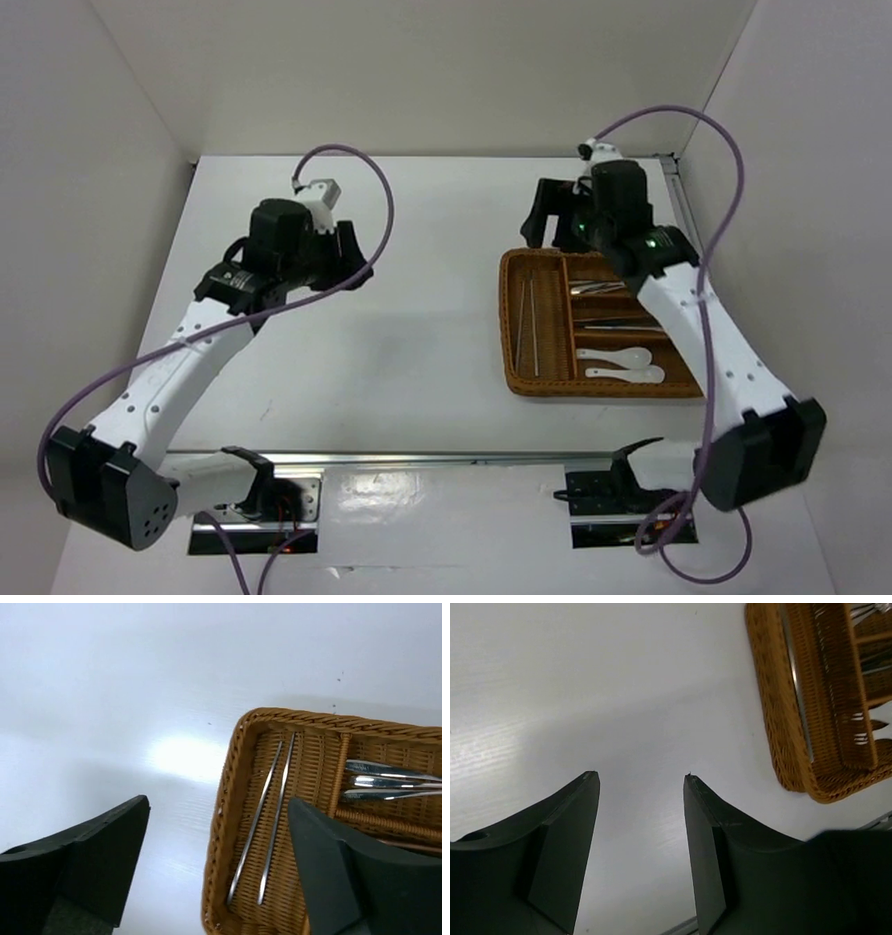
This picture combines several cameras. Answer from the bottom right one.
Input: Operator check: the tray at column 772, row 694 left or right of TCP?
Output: Pretty sure it's right.
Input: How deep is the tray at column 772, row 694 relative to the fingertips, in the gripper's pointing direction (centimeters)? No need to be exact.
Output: Close to 22 centimeters.
